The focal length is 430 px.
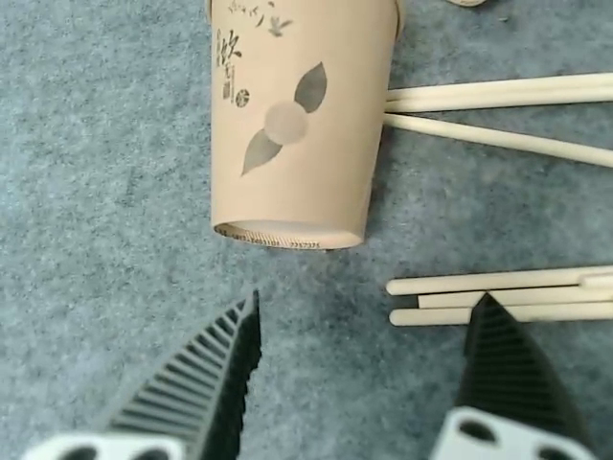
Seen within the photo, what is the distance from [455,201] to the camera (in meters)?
0.15

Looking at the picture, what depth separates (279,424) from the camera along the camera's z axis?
14.2 centimetres

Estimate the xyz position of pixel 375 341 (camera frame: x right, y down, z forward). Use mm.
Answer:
(26, 38, 144)

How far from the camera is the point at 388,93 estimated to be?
0.529ft

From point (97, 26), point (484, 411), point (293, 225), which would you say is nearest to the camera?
point (484, 411)

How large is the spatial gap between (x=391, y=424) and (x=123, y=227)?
0.12 metres

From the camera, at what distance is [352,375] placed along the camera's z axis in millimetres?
142

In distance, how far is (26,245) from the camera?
17.9 cm

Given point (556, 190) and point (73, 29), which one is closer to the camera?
point (556, 190)

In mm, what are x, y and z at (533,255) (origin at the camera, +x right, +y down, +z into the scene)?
(76, 10, 141)

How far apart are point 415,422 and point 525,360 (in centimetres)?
5.8

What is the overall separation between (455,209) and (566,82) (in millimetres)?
57

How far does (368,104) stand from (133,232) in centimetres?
10.4

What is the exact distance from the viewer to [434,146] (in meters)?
0.16

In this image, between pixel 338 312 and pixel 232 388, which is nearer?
pixel 232 388

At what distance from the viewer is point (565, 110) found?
0.15 m

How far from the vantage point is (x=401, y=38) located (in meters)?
0.17

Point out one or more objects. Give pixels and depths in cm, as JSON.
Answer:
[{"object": "fallen cup", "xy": [297, 125], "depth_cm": 12.0}]
